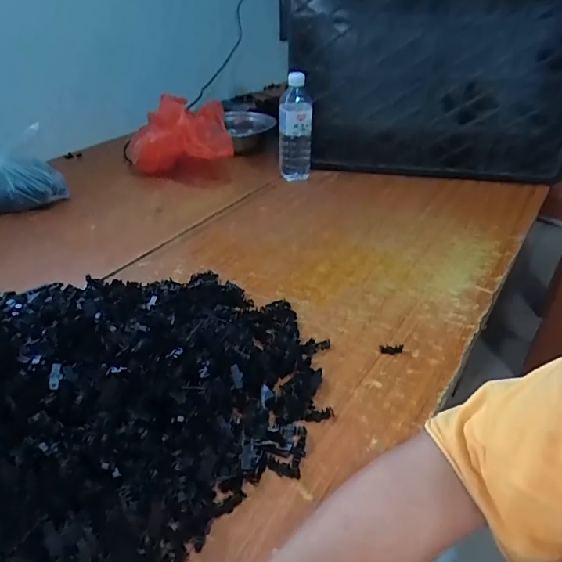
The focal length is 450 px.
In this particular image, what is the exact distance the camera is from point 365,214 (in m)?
0.85

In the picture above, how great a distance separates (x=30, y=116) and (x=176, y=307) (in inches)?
51.26

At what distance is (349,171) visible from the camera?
103.0cm

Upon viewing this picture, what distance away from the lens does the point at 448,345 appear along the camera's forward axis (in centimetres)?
57.2

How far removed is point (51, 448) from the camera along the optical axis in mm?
399

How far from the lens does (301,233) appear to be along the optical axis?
79.4 centimetres

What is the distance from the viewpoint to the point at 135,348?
455 mm

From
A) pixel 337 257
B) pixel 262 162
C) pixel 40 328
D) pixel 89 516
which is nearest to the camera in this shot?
pixel 89 516

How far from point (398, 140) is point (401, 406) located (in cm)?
71.1

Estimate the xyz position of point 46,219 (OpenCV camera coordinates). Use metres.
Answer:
(-0.447, -0.117, 0.861)

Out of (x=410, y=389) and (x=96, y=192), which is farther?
(x=96, y=192)

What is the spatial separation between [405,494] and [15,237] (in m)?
0.78

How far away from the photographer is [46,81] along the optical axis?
1389 millimetres

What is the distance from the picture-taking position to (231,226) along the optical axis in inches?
31.40

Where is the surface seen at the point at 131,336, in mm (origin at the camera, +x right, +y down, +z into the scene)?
(-157, 58, 476)

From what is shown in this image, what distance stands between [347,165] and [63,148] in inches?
42.43

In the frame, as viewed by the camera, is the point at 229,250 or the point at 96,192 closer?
the point at 229,250

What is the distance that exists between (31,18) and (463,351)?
4.588 feet

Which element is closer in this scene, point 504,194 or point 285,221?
point 285,221

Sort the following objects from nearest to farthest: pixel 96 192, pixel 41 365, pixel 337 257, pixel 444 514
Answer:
1. pixel 444 514
2. pixel 41 365
3. pixel 337 257
4. pixel 96 192

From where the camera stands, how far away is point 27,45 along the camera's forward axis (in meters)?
1.30

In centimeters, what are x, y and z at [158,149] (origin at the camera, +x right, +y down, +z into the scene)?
(-25.2, -27.2, 93.0)

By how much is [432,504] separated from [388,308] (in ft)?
1.15
